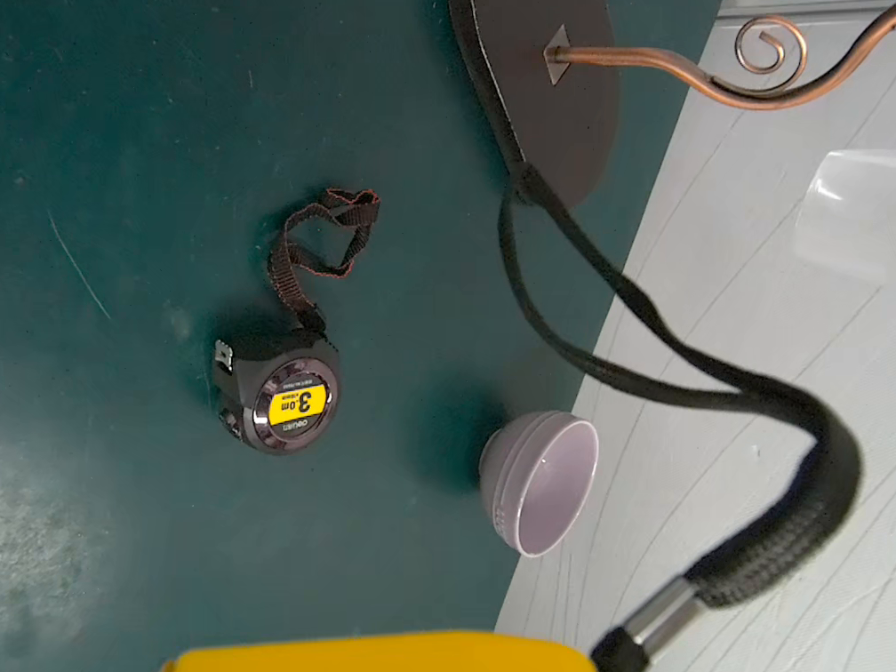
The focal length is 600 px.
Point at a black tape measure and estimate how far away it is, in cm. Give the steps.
Position in the image: (276, 377)
Endpoints: (261, 451), (311, 203)
Size in the image = √((311 − 261)² + (451 − 203)²) = 253 px
Real size ≈ 12.3 cm
Distance from the camera = focal length × real size / size in the image = 600 × 12.3 / 253 = 29.2 cm
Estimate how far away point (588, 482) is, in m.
0.510
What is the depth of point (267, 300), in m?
0.314
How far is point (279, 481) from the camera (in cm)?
35.7
